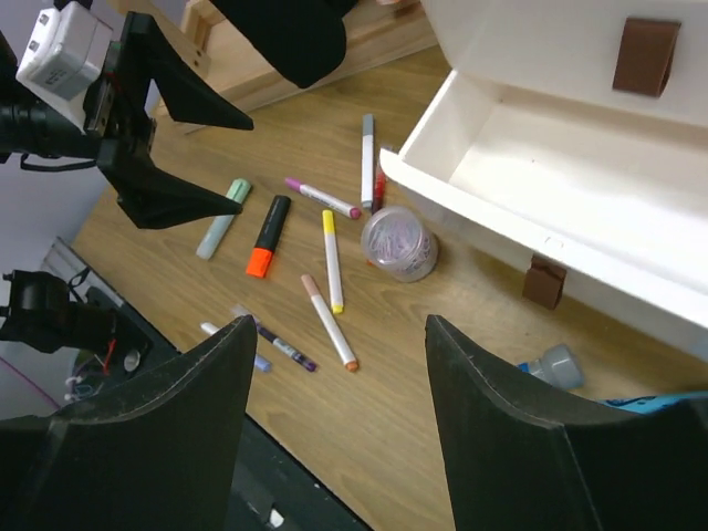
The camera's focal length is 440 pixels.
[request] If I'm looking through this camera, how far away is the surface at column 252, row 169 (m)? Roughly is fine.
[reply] around 0.60 meters
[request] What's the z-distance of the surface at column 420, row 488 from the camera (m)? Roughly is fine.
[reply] around 0.36 meters
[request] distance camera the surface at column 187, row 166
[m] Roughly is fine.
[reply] around 0.68 meters
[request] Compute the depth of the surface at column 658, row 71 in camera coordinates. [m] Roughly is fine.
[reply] around 0.18 meters
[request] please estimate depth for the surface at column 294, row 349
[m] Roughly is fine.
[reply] around 0.47 meters
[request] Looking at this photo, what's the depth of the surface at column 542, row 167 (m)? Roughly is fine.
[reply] around 0.31 meters
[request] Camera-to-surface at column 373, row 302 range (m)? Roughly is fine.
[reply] around 0.44 meters
